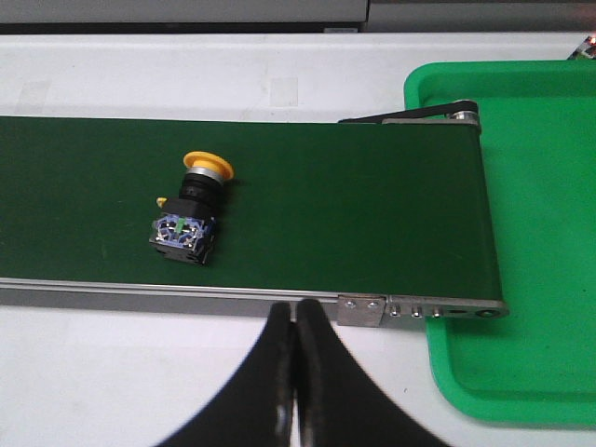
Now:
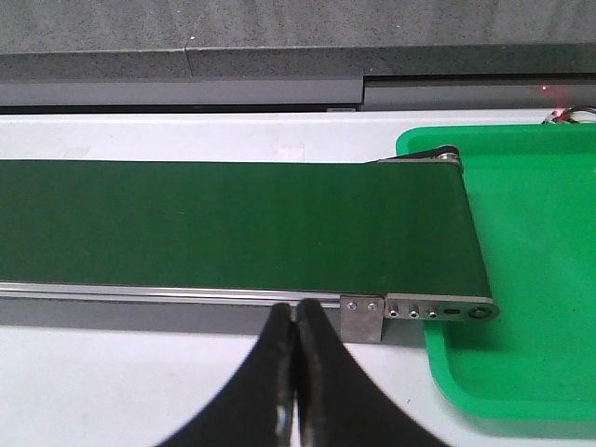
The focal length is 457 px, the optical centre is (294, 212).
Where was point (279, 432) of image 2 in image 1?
on the gripper
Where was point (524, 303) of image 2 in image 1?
[532, 282]
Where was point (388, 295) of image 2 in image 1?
[390, 297]
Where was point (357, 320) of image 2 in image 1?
[355, 313]
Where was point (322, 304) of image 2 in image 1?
[321, 301]
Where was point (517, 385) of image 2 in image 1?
[517, 374]
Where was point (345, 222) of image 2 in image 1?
[344, 202]
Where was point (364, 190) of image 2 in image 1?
[367, 161]
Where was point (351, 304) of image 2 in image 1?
[350, 303]
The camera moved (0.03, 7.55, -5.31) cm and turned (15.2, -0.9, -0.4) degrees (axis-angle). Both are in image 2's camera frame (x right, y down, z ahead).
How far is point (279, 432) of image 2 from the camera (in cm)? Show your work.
Same point in image 1: it moves with the camera, so can't triangulate
Depth ≈ 6.3 cm
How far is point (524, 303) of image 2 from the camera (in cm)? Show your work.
Same point in image 1: (532, 282)
Lens distortion: small
With the camera's turn undone = (532, 282) rotated by (-15.2, 0.9, 0.4) degrees = (560, 418)
Shift in y = 418 - 303 = 115 px
Pixels from centre = 418 - 212 = 206 px
Depth = (focal length × move down - pixels from centre × move ahead) / shift = (457 × 7.55 - 206 × (-5.31)) / 115 = (3450.35 - (-1093.86)) / 115 = 4544.21 / 115 = 39.5 cm
